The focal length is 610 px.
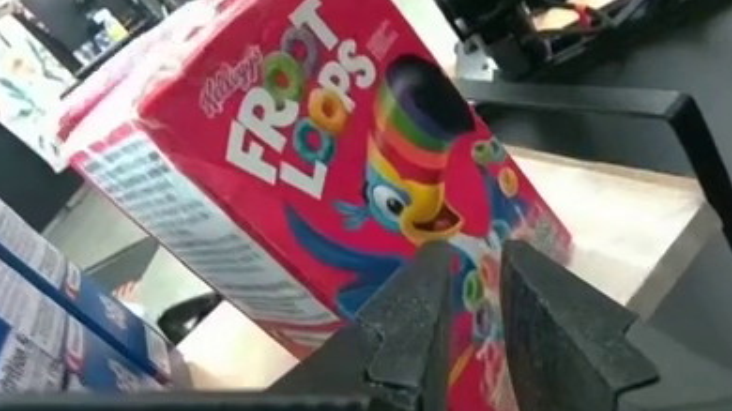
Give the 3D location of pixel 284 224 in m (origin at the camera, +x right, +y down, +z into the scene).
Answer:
(-0.017, 0.004, 0.132)

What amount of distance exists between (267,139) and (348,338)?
0.226ft

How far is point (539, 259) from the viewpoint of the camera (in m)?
0.10

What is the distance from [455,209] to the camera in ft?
0.51

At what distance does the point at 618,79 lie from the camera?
0.50 metres

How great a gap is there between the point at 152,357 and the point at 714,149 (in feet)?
0.71

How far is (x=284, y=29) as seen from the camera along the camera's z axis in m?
0.13

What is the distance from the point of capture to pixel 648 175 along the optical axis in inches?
7.41

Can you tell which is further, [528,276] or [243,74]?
[243,74]

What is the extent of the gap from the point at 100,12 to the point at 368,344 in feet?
14.62

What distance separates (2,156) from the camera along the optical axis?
15.716 ft

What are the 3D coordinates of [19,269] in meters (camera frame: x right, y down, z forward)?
(-0.115, 0.021, 0.214)

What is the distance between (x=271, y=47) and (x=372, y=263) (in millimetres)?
54

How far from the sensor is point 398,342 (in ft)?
0.23

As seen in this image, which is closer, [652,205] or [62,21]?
[652,205]

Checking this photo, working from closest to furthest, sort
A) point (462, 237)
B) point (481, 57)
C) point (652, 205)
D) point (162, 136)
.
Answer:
point (162, 136)
point (462, 237)
point (652, 205)
point (481, 57)

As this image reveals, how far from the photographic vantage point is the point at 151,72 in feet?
0.43

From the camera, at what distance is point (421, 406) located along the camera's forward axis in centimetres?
6.2

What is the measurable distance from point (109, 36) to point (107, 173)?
4.34 metres

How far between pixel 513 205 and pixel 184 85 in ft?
0.31

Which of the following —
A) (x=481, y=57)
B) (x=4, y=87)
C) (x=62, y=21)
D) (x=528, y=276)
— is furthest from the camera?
(x=4, y=87)

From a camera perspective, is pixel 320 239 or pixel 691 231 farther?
pixel 691 231

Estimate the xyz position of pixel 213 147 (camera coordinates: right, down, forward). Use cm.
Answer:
(-3.0, -1.2, 12.4)
